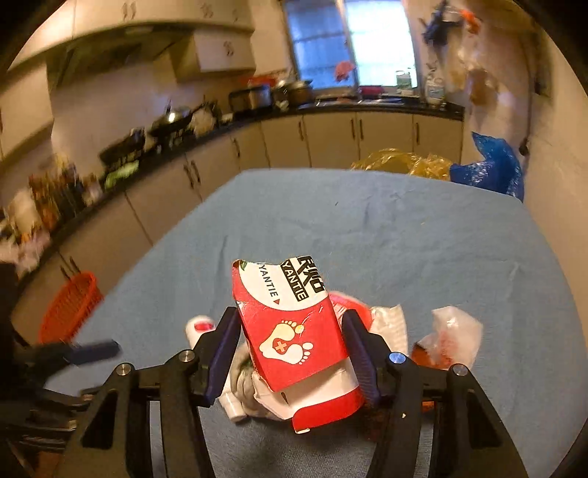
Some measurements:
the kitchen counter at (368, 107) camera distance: 112.3 cm
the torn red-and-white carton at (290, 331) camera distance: 10.2 cm
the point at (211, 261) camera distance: 29.7 cm
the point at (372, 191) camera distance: 36.9 cm
